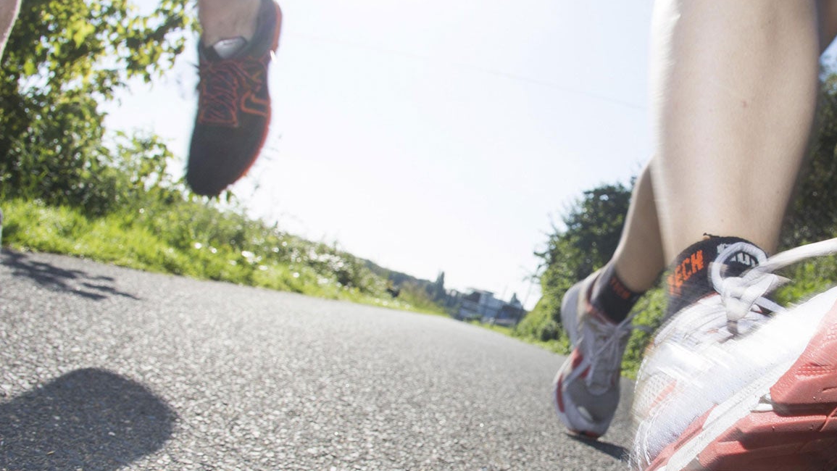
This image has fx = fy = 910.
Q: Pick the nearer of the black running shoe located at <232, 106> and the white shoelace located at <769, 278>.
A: white shoelace
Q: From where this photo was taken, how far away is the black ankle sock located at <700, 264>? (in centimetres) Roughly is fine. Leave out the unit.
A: 60
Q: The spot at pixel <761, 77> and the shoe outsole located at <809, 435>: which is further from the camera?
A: spot at pixel <761, 77>
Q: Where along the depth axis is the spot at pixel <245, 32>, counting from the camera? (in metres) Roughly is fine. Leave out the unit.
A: 1.14
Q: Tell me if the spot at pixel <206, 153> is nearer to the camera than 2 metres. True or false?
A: true
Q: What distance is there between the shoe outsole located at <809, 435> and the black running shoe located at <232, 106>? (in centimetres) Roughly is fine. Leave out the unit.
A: 87
